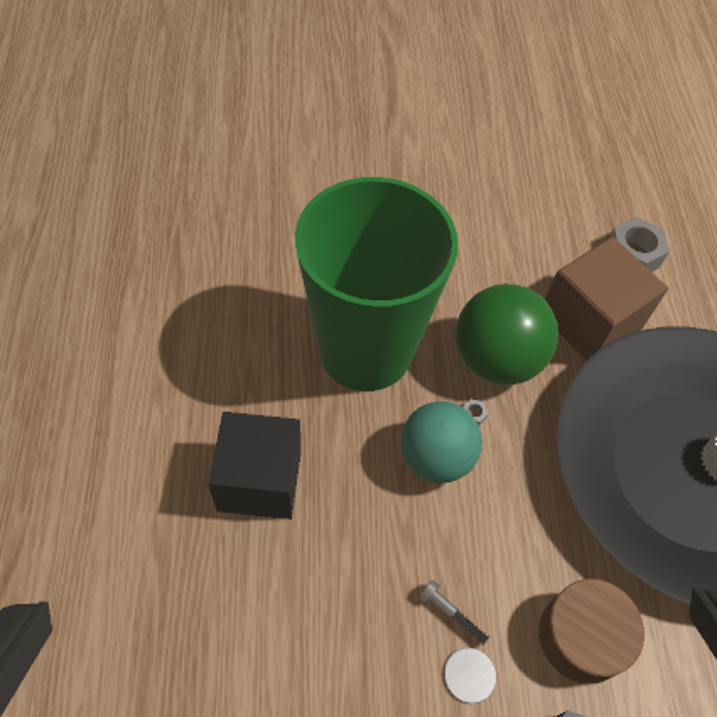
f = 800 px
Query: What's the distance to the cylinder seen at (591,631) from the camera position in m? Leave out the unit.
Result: 0.371
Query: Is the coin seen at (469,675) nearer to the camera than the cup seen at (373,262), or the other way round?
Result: coin
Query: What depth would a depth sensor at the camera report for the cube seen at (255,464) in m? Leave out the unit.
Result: 0.391
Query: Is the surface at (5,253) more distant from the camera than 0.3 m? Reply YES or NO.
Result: YES
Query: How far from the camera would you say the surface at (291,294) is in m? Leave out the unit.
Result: 0.490
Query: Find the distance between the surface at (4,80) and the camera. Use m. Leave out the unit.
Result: 0.571
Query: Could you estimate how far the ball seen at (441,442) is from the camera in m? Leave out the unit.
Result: 0.399
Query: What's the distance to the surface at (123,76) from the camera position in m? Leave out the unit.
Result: 0.578
